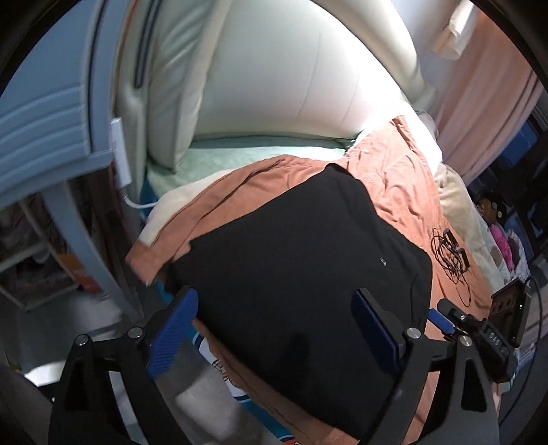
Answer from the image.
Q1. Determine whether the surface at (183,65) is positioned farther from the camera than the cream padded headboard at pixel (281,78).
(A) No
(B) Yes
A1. (A) No

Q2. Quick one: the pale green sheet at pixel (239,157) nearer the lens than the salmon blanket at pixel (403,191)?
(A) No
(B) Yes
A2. (B) Yes

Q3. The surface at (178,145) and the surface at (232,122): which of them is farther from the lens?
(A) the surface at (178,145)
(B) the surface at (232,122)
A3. (B) the surface at (232,122)

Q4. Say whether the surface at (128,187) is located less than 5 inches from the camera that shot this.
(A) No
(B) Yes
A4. (A) No

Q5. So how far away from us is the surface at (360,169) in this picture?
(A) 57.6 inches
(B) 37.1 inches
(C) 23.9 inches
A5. (C) 23.9 inches

